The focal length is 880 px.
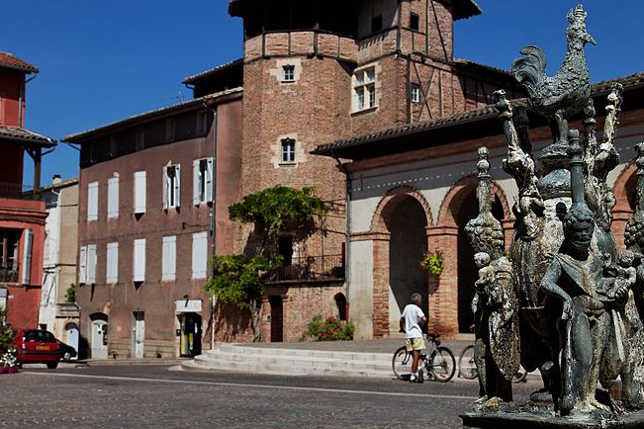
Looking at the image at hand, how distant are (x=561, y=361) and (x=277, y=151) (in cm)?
3112

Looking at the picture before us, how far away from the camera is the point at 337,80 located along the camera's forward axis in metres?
35.9

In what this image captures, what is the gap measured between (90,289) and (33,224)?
29.4ft

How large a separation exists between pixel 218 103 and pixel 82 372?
16.3m

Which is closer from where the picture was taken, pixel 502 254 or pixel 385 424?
pixel 502 254

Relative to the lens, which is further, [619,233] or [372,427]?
[619,233]

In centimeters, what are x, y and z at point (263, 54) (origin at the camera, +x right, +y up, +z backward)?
(-239, 655, -3596)

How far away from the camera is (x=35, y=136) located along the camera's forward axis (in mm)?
36189

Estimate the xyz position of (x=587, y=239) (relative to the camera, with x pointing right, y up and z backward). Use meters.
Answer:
(1.37, -0.13, -4.51)

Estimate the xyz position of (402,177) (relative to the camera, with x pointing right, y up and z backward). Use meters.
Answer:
(2.67, 1.24, -29.23)

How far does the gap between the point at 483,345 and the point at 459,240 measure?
88.8 feet

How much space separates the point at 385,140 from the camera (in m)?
29.8

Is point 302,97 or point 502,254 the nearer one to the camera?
point 502,254

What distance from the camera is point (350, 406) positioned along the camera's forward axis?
12120 millimetres

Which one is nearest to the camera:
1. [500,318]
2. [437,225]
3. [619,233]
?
[500,318]

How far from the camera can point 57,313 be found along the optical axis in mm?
45068

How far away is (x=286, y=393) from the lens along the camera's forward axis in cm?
1464

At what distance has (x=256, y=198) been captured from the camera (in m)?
34.2

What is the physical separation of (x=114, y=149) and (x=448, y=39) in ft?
57.1

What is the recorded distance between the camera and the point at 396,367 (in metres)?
18.5

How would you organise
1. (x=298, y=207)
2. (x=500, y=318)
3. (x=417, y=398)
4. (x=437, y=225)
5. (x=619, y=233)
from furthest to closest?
1. (x=298, y=207)
2. (x=437, y=225)
3. (x=619, y=233)
4. (x=417, y=398)
5. (x=500, y=318)

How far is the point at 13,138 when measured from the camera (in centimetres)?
3567

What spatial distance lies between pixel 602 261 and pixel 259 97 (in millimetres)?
31799
